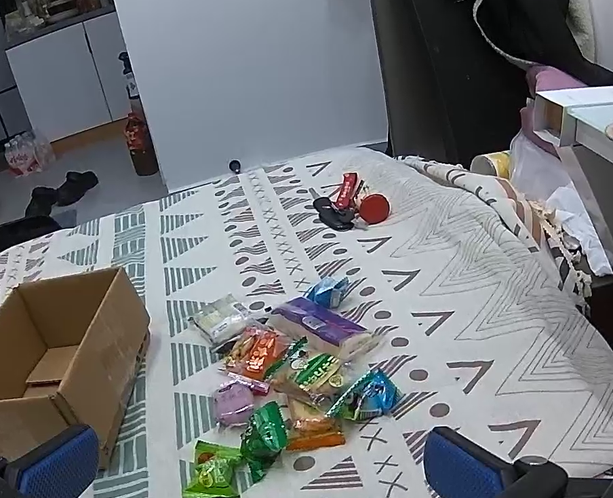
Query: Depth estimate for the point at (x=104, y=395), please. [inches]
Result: I'd estimate 16.5 inches.
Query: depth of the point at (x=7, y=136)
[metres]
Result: That's 3.104 metres.
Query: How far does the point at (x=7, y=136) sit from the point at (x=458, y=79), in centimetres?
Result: Roughly 332.7 centimetres in a straight line.
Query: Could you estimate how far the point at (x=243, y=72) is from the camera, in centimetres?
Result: Depth: 171.8 centimetres.
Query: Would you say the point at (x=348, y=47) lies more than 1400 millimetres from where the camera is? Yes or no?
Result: Yes.
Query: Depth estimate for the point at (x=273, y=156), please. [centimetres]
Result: The camera is 191.3 centimetres from the point at (x=273, y=156).
